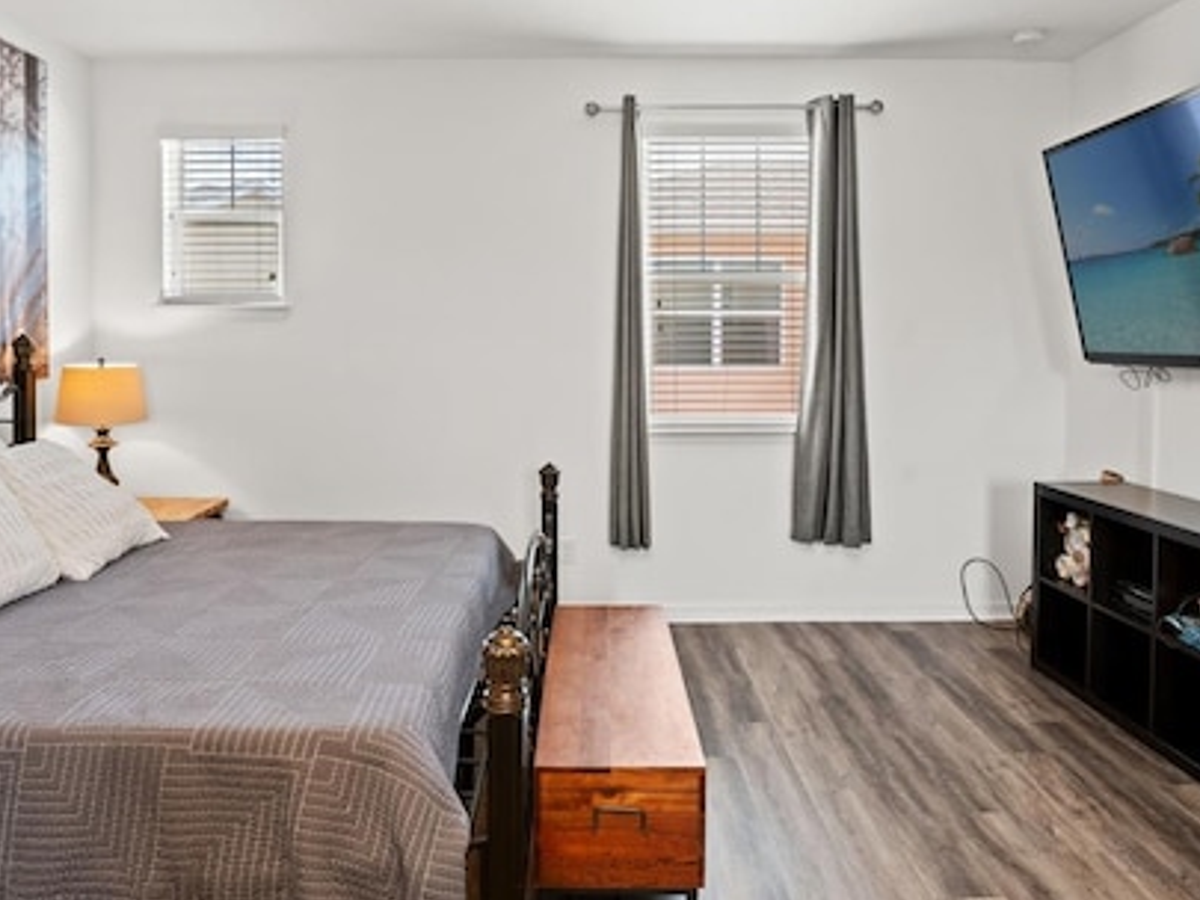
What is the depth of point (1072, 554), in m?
3.647
